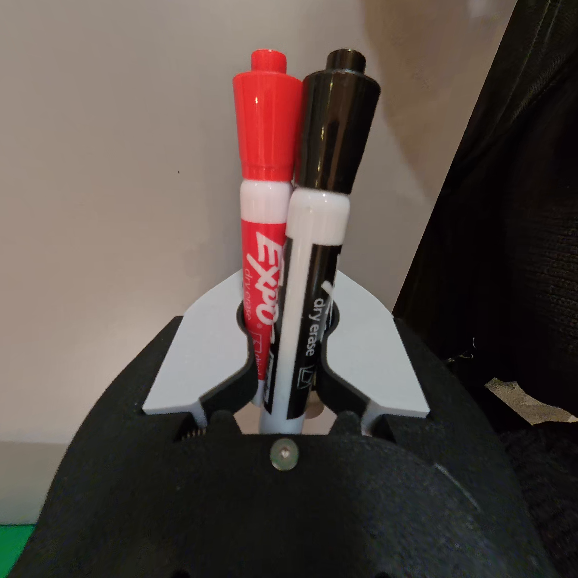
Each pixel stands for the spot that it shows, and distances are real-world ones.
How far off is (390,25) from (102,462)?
219 mm

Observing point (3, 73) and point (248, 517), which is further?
point (3, 73)

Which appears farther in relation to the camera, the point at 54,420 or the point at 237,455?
the point at 54,420

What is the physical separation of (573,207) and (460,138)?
0.106 m

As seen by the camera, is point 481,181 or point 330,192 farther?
point 481,181

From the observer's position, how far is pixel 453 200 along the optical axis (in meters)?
0.265

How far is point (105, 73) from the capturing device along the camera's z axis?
0.116 meters

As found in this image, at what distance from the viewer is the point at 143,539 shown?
4.0cm

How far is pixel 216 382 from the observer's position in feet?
0.224

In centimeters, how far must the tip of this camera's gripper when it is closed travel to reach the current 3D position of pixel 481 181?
24.3

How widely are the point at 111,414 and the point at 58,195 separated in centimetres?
13.0

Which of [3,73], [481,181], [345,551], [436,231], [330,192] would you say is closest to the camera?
[345,551]

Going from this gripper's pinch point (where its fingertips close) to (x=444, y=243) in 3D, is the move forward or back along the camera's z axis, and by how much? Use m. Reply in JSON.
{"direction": "forward", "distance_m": 0.131}

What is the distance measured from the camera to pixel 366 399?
0.064 meters

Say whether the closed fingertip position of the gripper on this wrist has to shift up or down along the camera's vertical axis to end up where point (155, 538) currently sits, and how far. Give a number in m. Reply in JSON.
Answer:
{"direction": "down", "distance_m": 0.050}

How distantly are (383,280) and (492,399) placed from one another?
32.1cm

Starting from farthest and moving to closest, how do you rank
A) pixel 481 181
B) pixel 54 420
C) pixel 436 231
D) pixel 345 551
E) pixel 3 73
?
pixel 436 231 → pixel 481 181 → pixel 54 420 → pixel 3 73 → pixel 345 551

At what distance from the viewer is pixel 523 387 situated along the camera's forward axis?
0.232m

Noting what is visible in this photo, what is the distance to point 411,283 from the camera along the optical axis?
28.5 centimetres

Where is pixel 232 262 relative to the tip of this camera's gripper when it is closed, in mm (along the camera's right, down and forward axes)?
(-35, -9, 14)

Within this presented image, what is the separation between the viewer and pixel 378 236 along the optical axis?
17.3 centimetres

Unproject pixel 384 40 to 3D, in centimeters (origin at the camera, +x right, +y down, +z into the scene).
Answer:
(5.2, -13.7, 13.3)

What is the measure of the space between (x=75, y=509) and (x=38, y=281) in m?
0.148

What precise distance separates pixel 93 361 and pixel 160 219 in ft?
0.352

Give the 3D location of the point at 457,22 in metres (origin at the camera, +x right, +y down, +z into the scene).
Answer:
(0.095, -0.151, 0.137)

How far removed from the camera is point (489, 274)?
237mm

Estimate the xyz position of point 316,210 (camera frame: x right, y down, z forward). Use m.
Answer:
(0.007, -0.020, 0.061)
